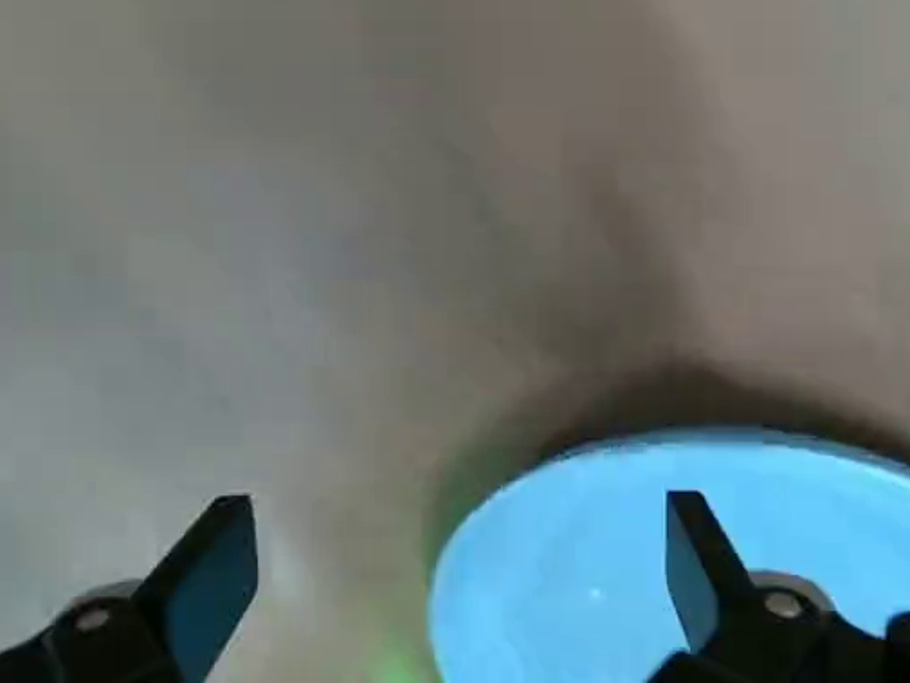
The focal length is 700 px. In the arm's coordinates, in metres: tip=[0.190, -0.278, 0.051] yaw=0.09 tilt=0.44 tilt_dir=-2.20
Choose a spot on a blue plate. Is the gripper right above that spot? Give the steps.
Blue plate: pixel (548, 591)
Going straight down, the gripper lands at: (527, 372)
Offset right in the picture ≈ 0.009 m
Offset up in the picture ≈ -0.082 m
Picture right, in the arm's axes = (cos(yaw), sin(yaw)) = (cos(0.09), sin(0.09)) = (0.996, 0.090)
Picture up, in the arm's axes = (-sin(yaw), cos(yaw)) = (-0.090, 0.996)
Move = offset right × picture right + offset up × picture up = 0.009 × (0.996, 0.090) + (-0.082) × (-0.090, 0.996) = (0.016, -0.081) m
Target = tip + move = (0.190, -0.278) + (0.016, -0.081) = (0.206, -0.359) m
Distance to move = √(0.016² + (-0.081)²) = 0.083 m
Lined up (within 0.02 m)? 0.083 ≥ 0.02, so no
